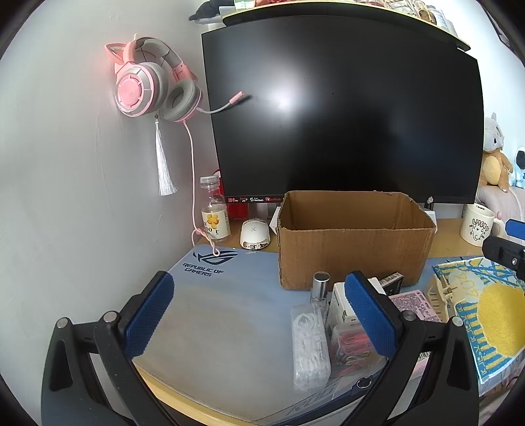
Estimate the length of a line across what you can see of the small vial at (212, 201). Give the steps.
True span ≈ 14.0 cm
Opposite edges: (208, 176), (219, 241)
Apparent span = √((219 - 208)² + (241 - 176)²) = 66 px
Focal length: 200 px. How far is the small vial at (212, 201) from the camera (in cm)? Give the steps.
Distance = focal length · true span / apparent span = 200 · 14.0 / 66 = 42.4 cm
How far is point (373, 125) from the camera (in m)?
0.289
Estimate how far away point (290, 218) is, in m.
0.373
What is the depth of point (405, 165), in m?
0.305
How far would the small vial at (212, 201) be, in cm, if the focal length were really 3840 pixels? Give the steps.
Distance = focal length · true span / apparent span = 3840 · 14.0 / 66 = 814.5 cm
